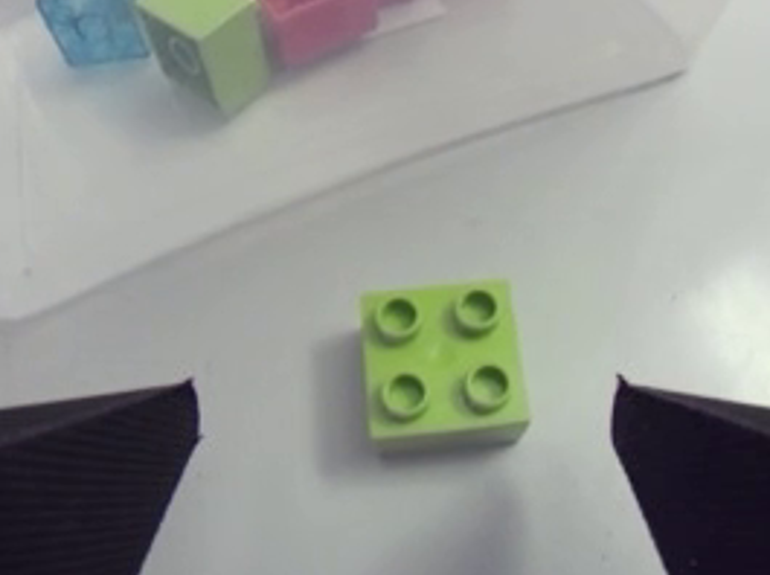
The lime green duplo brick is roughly 3.2 centimeters across.
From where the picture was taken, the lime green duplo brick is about 12.9 centimeters away.
